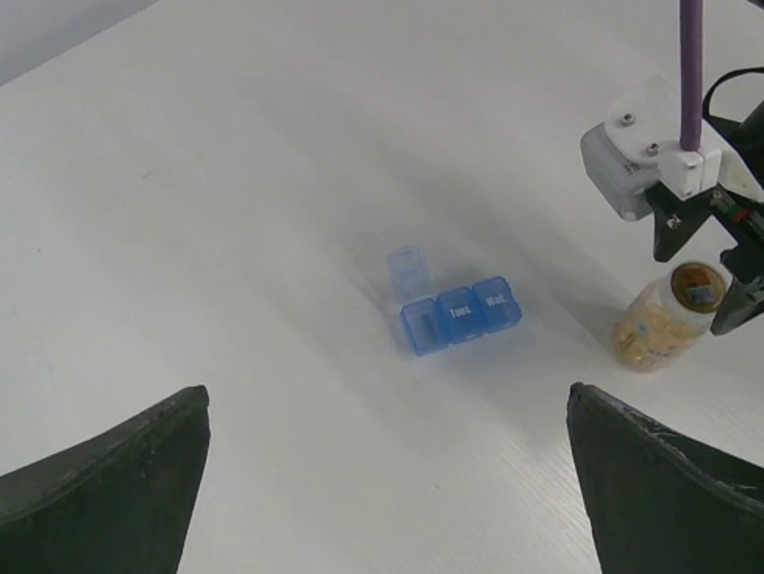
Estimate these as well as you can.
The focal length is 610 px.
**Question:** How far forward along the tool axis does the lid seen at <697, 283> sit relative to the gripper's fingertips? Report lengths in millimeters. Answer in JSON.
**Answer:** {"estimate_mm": 187}

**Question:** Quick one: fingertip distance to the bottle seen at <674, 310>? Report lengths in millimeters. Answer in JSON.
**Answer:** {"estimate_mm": 303}

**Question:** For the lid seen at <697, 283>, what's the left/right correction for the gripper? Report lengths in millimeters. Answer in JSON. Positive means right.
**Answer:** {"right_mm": 196}

